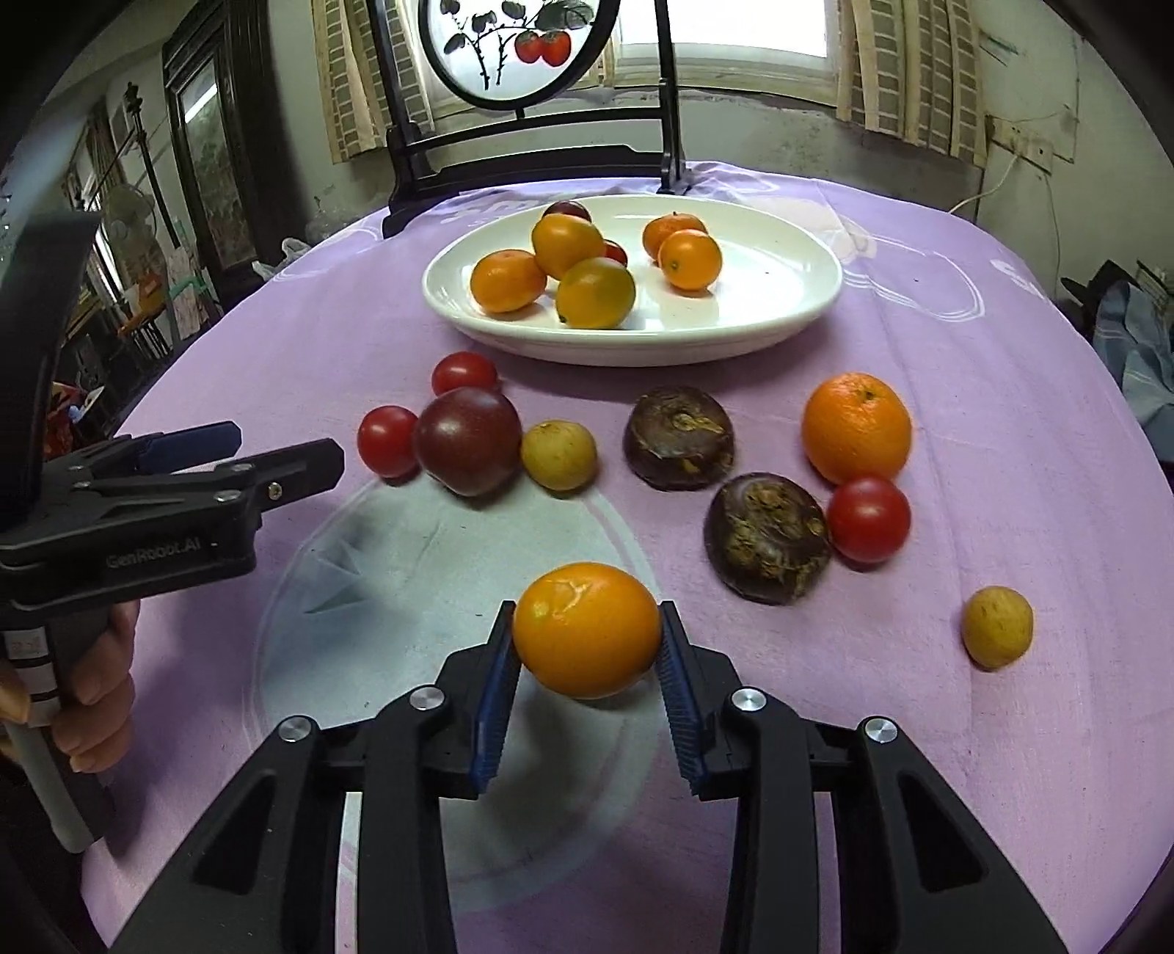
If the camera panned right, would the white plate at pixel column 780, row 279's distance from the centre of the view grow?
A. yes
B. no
B
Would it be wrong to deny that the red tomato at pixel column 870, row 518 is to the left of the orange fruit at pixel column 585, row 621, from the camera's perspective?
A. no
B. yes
A
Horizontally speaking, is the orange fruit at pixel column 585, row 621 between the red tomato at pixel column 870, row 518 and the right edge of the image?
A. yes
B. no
B
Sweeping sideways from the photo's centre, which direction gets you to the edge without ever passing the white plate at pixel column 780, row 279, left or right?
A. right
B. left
B
